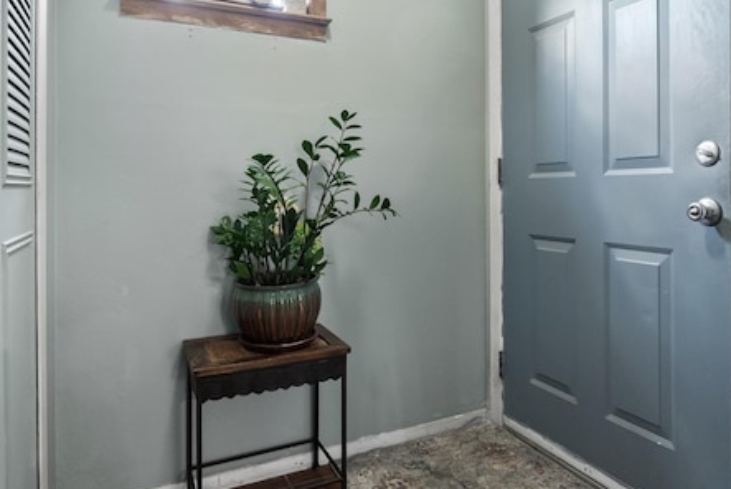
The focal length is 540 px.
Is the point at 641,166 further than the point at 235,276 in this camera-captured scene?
No

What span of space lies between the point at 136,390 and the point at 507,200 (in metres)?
1.42

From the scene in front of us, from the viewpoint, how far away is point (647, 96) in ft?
4.74

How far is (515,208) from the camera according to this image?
2.01m

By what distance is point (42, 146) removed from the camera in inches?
55.6

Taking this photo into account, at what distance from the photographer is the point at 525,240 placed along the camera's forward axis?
1972 millimetres

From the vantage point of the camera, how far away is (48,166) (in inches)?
60.2

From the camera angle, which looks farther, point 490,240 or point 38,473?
point 490,240

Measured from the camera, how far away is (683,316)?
55.6 inches

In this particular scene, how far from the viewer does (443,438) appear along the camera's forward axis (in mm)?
2141

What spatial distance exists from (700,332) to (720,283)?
0.15 meters

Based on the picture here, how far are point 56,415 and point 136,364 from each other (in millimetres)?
233

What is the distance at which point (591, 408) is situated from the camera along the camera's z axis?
1.74 m

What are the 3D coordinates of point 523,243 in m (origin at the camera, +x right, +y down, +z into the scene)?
(0.60, 0.00, 1.98)

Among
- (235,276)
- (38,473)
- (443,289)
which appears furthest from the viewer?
(443,289)

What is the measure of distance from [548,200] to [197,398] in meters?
1.27

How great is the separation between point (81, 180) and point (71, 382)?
583 mm

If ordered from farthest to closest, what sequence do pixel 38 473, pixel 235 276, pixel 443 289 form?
pixel 443 289 → pixel 235 276 → pixel 38 473

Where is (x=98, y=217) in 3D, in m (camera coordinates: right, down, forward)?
(-0.78, -0.09, 1.66)

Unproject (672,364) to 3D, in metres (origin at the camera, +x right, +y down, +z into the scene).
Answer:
(0.86, 0.33, 1.46)

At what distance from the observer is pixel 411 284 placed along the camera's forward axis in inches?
81.9

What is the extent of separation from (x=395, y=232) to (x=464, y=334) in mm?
529

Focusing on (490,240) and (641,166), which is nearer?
(641,166)
